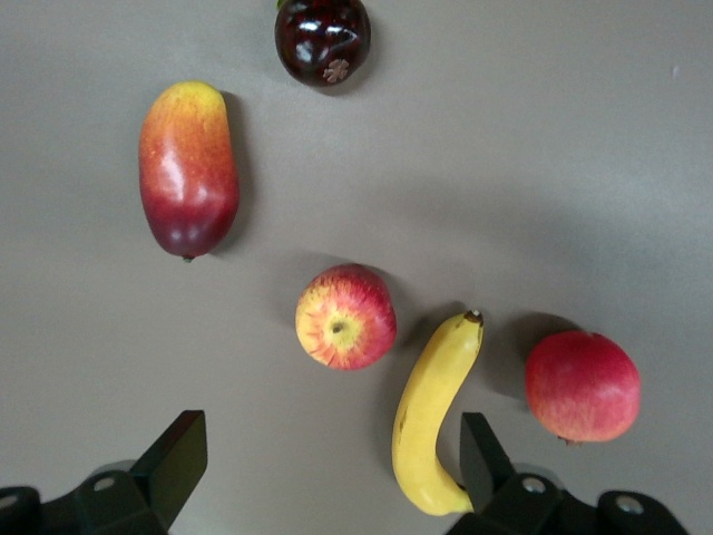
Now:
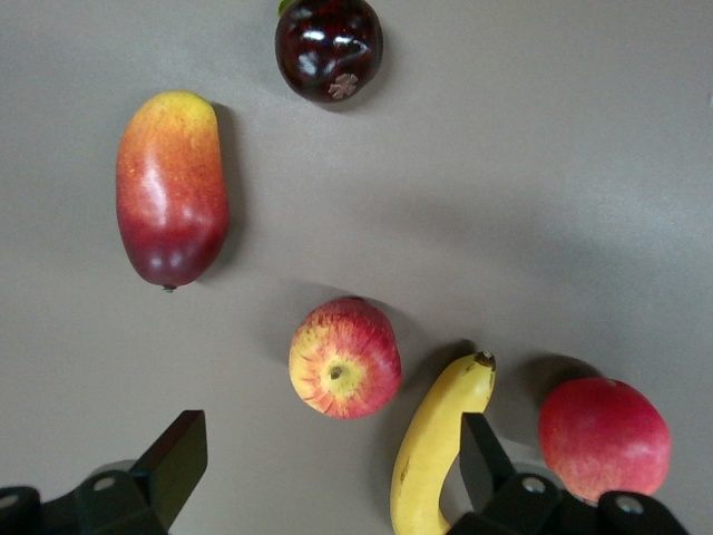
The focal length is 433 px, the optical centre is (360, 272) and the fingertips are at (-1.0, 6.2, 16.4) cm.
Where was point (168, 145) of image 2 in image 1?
[184, 129]
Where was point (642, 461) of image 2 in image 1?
[613, 400]
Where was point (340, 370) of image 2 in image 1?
[341, 325]
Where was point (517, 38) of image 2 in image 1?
[493, 21]
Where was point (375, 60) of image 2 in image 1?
[364, 47]
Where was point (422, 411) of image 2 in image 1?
[418, 366]
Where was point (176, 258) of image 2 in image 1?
[193, 230]
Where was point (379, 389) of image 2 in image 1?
[375, 341]
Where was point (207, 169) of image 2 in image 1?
[219, 150]
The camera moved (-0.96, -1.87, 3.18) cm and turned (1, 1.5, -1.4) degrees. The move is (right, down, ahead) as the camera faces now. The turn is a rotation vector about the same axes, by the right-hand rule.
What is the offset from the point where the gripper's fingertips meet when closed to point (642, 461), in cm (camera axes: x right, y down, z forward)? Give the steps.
Match in image 1: (613, 400)
Lens distortion: small
With the camera's turn undone = (613, 400) rotated by (-1, -1.5, 1.4) degrees = (596, 412)
Disparity in y = 412 − 461 = -49 px
Pixels from centre = 412 − 272 = 140 px
Depth = (focal length × move down − pixels from centre × move ahead) / disparity = (433 × (-1.87) − 140 × 3.18) / (-49) = (-809.71 − 445.2) / (-49) = -1254.91 / (-49) = 25.6 cm
Right of the camera ≈ 16.8 cm
Down from the camera ≈ 11.4 cm
Offset = (right, down, depth) − fingertips = (16.8, 11.4, 25.6) − (-1.0, 6.2, 16.4) = (17.8, 5.2, 9.2) cm
Between the fingers? no
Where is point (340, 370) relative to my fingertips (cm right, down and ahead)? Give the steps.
Match in image 1: (341, 325)
Lens distortion: small
With the camera's turn undone = (341, 325) rotated by (-1, -1.5, 1.4) degrees = (328, 332)
Disparity in y = 332 − 370 = -38 px
Pixels from centre = 332 − 272 = 60 px
Depth = (focal length × move down − pixels from centre × move ahead) / disparity = (433 × (-1.87) − 60 × 3.18) / (-38) = (-809.71 − 190.8) / (-38) = -1000.51 / (-38) = 26.3 cm
Right of the camera = (x − centre x) × depth / focal length = (340 − 360) × 26.3 / 433 = -1.2 cm
Down from the camera = (y − centre y) × depth / focal length = (370 − 272) × 26.3 / 433 = 6.0 cm
Offset = (right, down, depth) − fingertips = (-1.2, 6.0, 26.3) − (-1.0, 6.2, 16.4) = (-0.2, -0.2, 9.9) cm
Between the fingers? no
